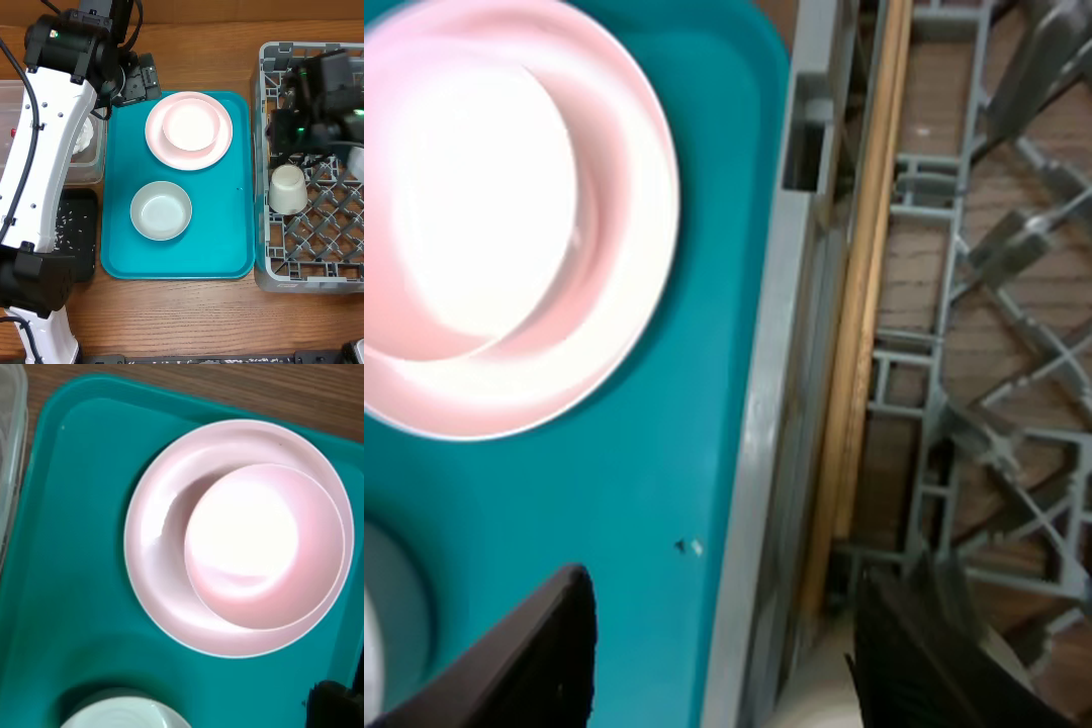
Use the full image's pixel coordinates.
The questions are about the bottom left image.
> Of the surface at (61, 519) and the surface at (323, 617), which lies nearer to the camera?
The surface at (61, 519) is nearer the lens.
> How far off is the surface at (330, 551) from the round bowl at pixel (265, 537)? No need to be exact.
roughly 5cm
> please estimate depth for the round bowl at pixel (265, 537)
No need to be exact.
I'd say 36cm.
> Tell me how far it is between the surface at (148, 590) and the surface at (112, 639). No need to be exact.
5cm or so.
